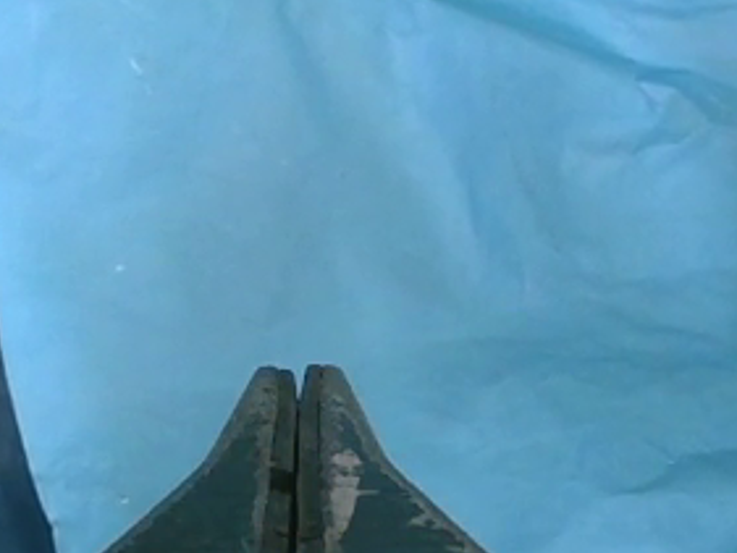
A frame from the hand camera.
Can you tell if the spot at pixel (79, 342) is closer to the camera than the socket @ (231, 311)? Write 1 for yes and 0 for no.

no socket visible

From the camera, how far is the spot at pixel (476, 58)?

0.321 m

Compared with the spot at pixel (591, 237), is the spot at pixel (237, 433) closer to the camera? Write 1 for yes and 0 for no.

1

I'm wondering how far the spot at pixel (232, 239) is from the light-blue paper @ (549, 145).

0.105 m

